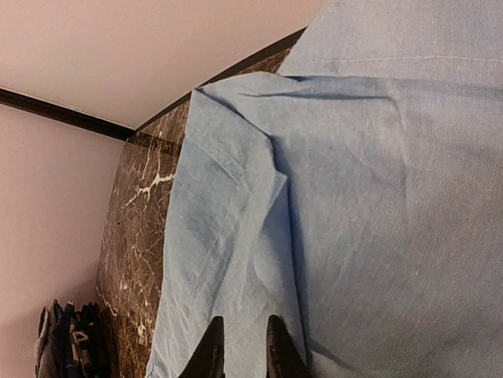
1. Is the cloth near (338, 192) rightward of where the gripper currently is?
Yep.
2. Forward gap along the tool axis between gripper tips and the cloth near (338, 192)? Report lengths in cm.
2.6
